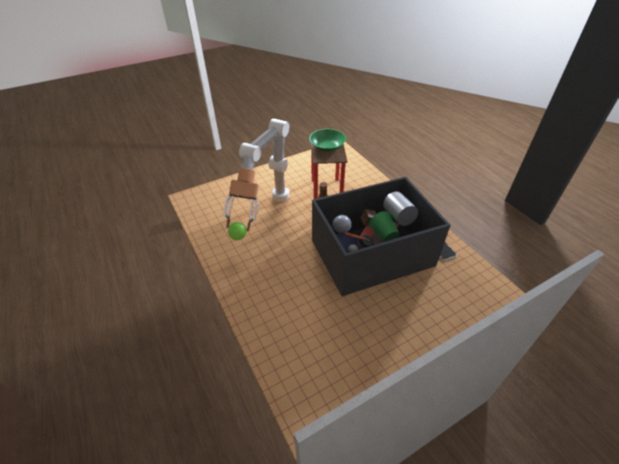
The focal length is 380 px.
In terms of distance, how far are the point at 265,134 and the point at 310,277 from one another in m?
0.587

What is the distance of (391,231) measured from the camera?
137.8 cm

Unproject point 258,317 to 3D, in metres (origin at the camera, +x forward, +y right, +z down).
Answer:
(1.325, -0.178, 0.295)

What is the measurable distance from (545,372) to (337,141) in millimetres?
1548

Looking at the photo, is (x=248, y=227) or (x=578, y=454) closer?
(x=248, y=227)

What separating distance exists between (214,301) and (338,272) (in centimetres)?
114.5

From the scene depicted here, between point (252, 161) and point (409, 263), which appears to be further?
point (252, 161)

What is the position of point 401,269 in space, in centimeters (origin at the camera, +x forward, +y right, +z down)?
(140.8, 33.9, 13.8)

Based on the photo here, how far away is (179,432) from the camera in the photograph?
1.738m

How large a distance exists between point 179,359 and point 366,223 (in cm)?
124.3

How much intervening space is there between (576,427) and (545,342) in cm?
42.2

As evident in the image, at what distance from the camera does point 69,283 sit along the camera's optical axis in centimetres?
234.6

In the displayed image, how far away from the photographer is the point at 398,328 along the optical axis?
1291 mm

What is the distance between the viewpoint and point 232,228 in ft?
4.790

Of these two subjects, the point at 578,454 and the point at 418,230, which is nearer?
the point at 418,230

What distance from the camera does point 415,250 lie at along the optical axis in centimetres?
135.3

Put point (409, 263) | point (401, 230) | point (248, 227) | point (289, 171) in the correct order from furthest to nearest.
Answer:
1. point (289, 171)
2. point (401, 230)
3. point (248, 227)
4. point (409, 263)

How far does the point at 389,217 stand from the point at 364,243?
0.136 m

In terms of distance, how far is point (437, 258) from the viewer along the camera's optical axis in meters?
1.447

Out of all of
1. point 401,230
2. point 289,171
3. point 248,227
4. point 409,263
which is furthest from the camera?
point 289,171

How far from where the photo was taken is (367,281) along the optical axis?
138.1 cm

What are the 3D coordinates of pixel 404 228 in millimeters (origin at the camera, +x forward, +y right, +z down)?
(1627, 402, -15)

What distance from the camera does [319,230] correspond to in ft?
4.690
